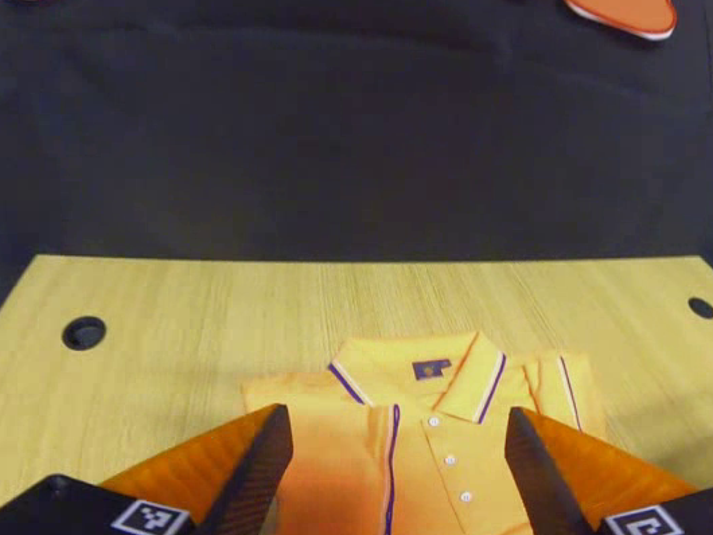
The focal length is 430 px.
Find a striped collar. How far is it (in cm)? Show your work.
Position in the image: (432, 371)
Edges: (337, 354), (499, 381)
Span in the image = √((499 − 337)² + (381 − 354)²) = 164 px
True span ≈ 15.2 cm
Depth = focal length × true span / span in the image = 430 × 15.2 / 164 = 39.9 cm
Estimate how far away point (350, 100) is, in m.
0.400
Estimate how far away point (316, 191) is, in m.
0.472
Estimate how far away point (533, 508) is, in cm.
10.1
